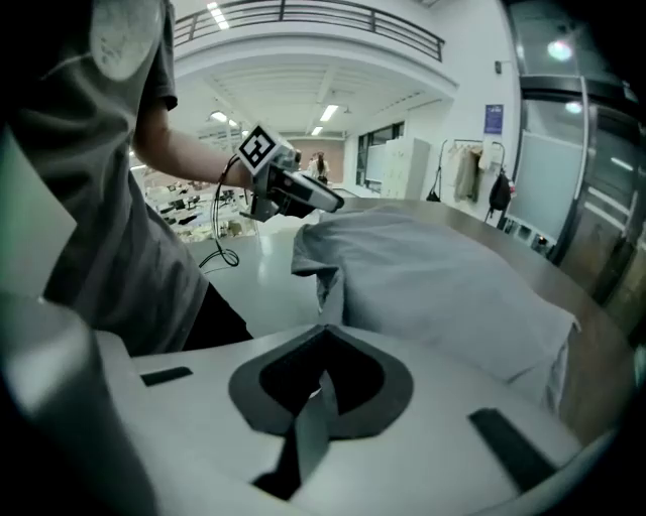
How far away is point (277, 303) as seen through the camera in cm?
140.1

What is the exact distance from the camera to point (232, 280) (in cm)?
161.3

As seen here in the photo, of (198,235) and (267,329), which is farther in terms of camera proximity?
(198,235)

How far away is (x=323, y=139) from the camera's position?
6102mm

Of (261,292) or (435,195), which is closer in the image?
(261,292)

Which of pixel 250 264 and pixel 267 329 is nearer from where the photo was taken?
pixel 267 329

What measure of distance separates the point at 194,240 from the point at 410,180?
4091 millimetres

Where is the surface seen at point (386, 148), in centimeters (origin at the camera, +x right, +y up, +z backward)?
(136.4, 232.8, -290.7)

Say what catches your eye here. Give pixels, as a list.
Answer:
- grey garment (443, 271)

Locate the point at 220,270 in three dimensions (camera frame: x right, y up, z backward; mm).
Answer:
(-1356, -241, -1741)

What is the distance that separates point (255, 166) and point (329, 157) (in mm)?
7771

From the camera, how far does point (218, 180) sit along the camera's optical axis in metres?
0.264

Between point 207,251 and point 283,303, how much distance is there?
1569 mm

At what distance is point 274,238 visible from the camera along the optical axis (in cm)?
236.6

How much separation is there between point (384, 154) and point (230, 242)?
16.376 feet

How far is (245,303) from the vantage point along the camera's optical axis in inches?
54.35

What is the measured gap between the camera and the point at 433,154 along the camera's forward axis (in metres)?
2.193

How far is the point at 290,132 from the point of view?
558.6 centimetres
